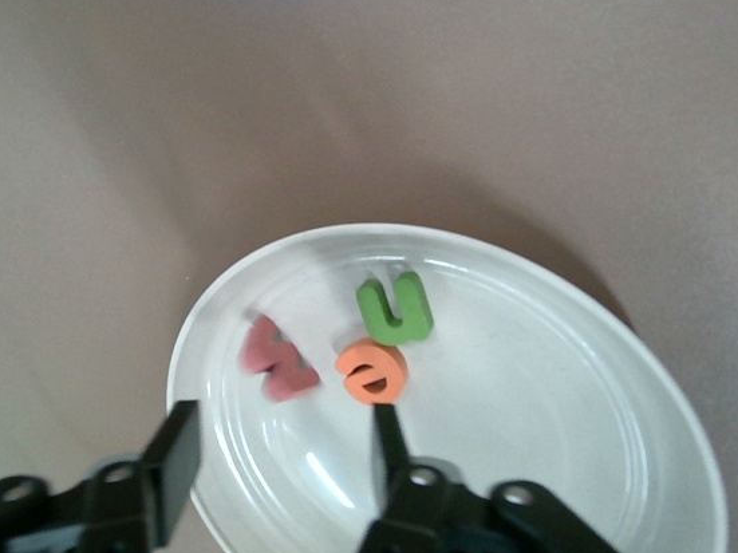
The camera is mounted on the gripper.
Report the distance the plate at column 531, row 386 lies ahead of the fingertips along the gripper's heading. Approx. 1.5 cm.
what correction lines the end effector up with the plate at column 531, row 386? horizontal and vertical Right: 8.3 cm, then up: 0.8 cm.
